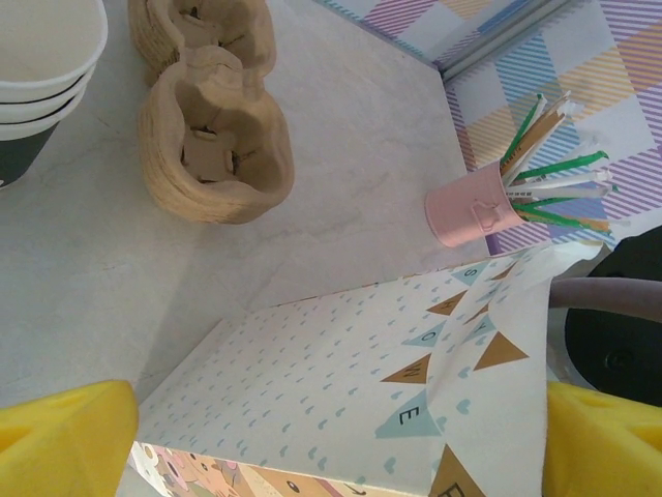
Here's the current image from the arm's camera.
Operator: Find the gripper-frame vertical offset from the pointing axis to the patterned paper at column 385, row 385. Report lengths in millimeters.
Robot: It's 23 millimeters down.
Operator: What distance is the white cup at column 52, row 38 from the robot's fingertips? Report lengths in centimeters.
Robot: Something like 17.6 centimeters.
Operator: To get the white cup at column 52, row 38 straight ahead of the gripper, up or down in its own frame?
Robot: Shift up.
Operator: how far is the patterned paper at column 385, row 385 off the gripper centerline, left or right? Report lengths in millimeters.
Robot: 18 millimeters to the right or so.
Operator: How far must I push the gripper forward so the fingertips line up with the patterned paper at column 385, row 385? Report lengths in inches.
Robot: I'd say 1.1 inches.
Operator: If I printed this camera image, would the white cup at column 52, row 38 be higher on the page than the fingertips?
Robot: Yes.
